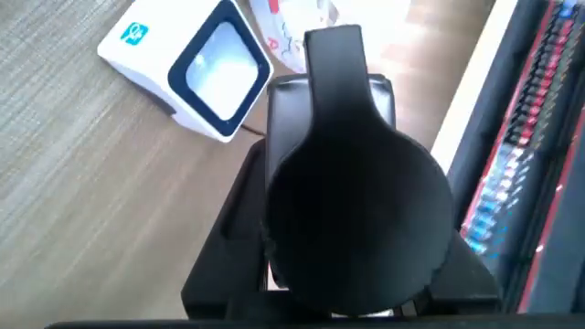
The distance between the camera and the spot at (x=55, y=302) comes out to 262 mm.
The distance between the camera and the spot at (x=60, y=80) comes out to 189 mm.
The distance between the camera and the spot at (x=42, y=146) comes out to 198 mm.
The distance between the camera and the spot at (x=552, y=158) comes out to 434 mm.
